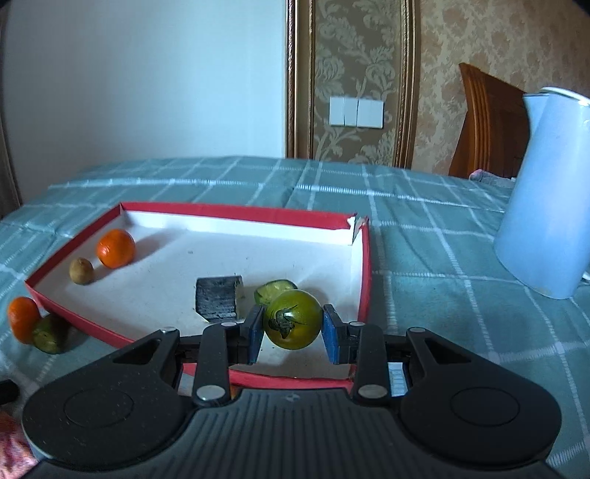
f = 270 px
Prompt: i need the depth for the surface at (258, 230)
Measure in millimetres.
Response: 303 millimetres

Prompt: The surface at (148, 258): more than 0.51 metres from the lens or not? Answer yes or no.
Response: no

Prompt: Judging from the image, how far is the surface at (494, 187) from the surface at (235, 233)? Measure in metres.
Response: 0.594 metres

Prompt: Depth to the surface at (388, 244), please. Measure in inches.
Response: 11.9 inches

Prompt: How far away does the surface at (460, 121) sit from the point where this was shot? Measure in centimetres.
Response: 82.8 centimetres

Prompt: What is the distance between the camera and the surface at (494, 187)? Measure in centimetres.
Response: 51.5 centimetres

